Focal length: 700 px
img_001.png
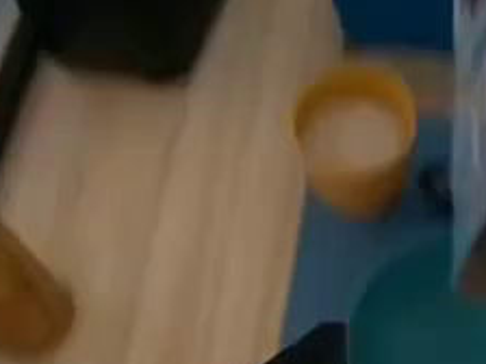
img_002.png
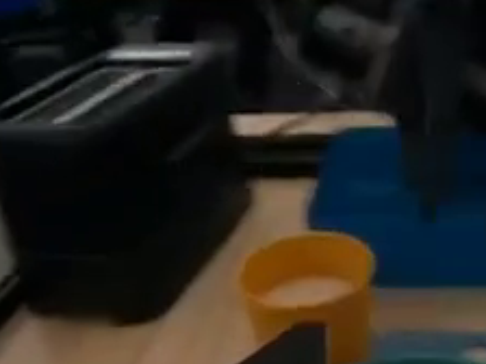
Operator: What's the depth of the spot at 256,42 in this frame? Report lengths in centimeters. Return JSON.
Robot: {"estimate_cm": 356.3}
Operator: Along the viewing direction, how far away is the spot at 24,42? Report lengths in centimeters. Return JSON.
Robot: {"estimate_cm": 328.4}
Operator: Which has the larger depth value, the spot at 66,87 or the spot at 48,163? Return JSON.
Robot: {"estimate": "spot at 66,87"}
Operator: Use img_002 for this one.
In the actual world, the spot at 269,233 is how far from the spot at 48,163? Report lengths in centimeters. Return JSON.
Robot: {"estimate_cm": 22.1}
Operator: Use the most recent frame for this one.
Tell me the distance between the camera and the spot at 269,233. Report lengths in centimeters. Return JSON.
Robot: {"estimate_cm": 67.4}
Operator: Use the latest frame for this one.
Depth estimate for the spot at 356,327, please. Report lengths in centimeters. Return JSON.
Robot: {"estimate_cm": 39.5}
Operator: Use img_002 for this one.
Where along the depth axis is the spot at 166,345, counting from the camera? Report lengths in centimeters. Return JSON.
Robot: {"estimate_cm": 54.1}
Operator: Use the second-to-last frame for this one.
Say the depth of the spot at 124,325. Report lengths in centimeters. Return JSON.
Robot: {"estimate_cm": 51.8}
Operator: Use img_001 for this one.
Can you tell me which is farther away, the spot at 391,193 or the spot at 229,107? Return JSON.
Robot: {"estimate": "spot at 229,107"}
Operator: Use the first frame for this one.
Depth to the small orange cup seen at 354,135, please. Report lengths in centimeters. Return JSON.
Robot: {"estimate_cm": 46.3}
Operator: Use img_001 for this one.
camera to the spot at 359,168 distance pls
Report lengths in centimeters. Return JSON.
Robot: {"estimate_cm": 44.5}
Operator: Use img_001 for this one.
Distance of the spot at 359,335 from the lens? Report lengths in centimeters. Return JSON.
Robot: {"estimate_cm": 42.9}
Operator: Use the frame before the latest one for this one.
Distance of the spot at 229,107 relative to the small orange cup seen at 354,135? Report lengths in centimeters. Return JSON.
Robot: {"estimate_cm": 15.1}
